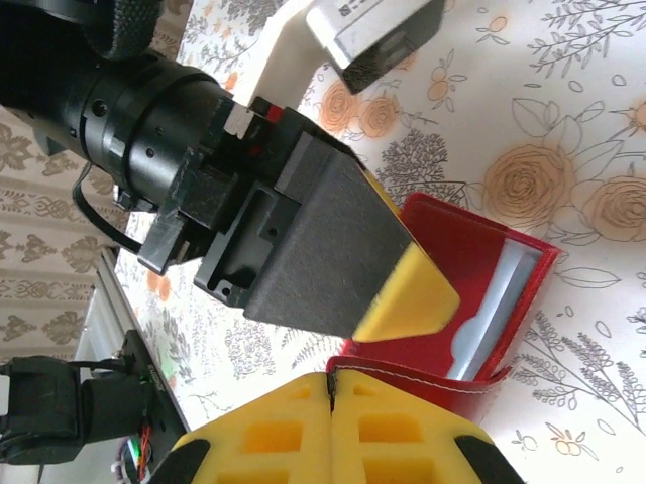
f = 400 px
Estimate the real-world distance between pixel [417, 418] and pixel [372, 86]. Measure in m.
~0.235 metres

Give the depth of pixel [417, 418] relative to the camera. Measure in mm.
~69 millimetres

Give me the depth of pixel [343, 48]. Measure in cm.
~13.3 centimetres

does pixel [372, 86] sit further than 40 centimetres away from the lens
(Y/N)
N

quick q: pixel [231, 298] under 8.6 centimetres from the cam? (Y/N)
N

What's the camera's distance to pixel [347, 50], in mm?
~133 millimetres

